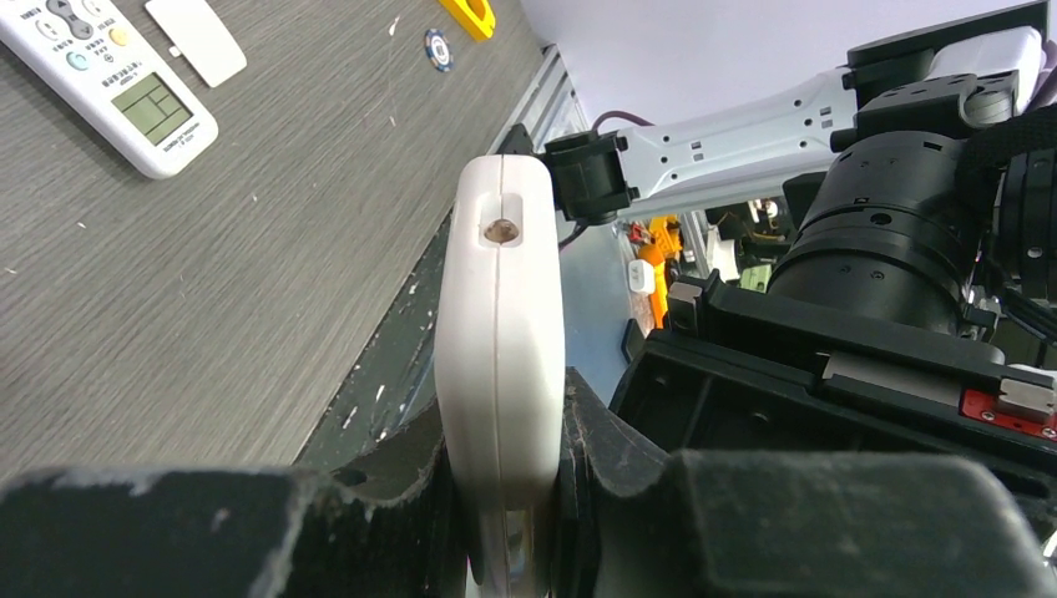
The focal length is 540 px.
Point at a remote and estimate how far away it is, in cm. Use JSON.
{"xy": [497, 288], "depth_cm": 6.8}
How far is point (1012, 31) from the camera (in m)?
0.353
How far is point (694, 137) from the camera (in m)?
0.476
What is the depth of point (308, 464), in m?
0.347
